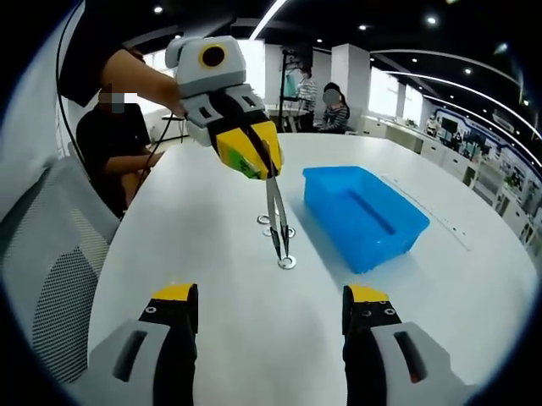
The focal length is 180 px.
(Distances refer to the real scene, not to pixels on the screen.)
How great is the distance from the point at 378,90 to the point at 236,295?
18.365ft

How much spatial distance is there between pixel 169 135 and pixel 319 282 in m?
4.560

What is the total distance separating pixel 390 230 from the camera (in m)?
0.220

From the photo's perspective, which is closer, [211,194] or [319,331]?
[319,331]

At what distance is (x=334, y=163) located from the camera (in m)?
0.433

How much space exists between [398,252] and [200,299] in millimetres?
227

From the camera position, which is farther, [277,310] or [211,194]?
[211,194]

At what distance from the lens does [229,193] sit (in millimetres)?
300

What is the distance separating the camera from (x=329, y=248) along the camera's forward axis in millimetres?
202

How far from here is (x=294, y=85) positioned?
59.33 inches

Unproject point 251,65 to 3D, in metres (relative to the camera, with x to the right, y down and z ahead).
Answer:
(-0.480, -3.255, 3.163)

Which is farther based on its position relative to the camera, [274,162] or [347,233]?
[347,233]

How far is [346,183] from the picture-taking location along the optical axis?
0.962 feet

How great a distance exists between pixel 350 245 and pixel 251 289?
0.111 m

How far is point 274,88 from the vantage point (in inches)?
141.57

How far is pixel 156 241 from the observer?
197 millimetres

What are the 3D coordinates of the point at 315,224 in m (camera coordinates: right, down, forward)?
(0.059, 0.025, 0.238)
